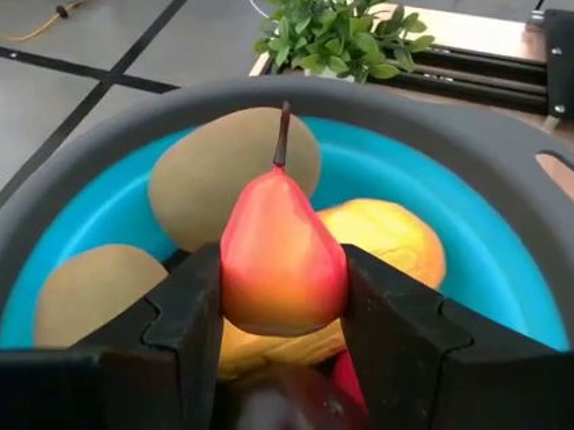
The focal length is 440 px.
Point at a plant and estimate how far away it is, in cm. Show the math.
Pixel: (324, 37)
Opposite edges: (272, 3), (421, 32)
Apparent size = sqrt((421 - 272)^2 + (32 - 3)^2) = 152 px
Physical size: about 15.5 cm
Distance = focal length * physical size / apparent size = 440 * 15.5 / 152 = 44.9 cm
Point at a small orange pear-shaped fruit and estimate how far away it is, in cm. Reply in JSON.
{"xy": [282, 253], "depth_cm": 9.0}
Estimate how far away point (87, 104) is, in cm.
184.8
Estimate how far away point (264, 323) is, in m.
0.09
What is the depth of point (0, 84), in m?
1.95
